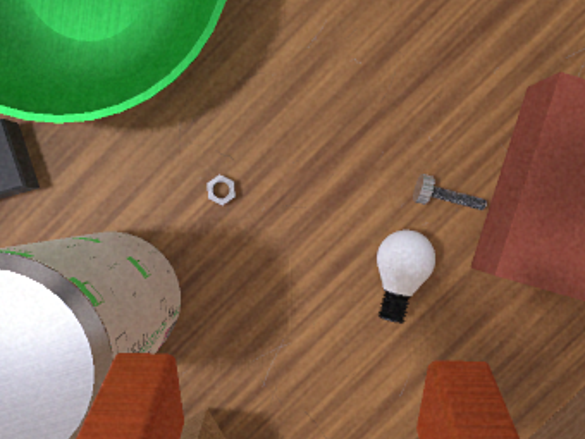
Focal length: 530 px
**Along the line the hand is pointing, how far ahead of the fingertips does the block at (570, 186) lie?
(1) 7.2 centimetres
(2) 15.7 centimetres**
2

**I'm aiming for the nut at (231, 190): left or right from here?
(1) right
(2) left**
2

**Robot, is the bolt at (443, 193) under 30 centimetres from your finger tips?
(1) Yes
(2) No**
1

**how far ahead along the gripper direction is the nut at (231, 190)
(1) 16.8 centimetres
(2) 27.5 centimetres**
1

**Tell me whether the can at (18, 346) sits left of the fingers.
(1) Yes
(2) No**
1

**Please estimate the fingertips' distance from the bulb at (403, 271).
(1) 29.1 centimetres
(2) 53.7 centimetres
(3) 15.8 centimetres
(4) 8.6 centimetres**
3

